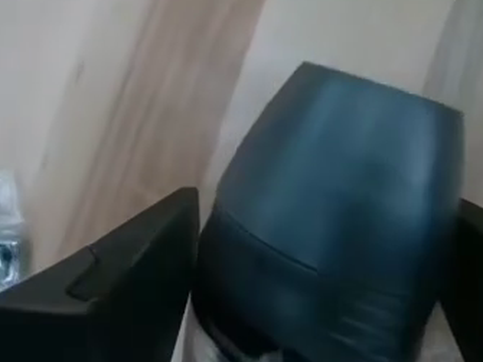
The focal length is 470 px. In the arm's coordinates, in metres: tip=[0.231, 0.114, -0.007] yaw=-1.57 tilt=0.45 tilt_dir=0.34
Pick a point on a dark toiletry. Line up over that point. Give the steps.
Dark toiletry: pixel (330, 222)
Going straight down, the gripper lands at: (317, 208)
Offset right in the picture ≈ 0.005 m
Offset up in the picture ≈ 0.001 m
Picture right, in the arm's axes = (cos(yaw), sin(yaw)) = (cos(-1.57), sin(-1.57)) = (0.001, -1.000)
Picture up, in the arm's axes = (-sin(yaw), cos(yaw)) = (1.000, 0.001)
Move = offset right × picture right + offset up × picture up = 0.005 × (0.001, -1.000) + 0.001 × (1.000, 0.001) = (0.001, -0.005) m
Goal = tip + move = (0.231, 0.114) + (0.001, -0.005) = (0.232, 0.109) m
Distance to move = √(0.001² + (-0.005)²) = 0.005 m
Already lined up (within 0.02 m)? 0.005 < 0.02, so yes
